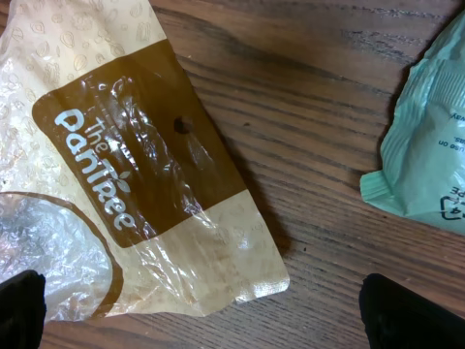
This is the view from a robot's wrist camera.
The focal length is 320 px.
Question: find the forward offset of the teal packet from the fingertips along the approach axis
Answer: Roughly 11 mm.

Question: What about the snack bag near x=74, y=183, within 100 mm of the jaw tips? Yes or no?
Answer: yes

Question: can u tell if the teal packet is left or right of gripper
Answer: Right.

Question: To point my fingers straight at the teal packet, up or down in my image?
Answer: Up.

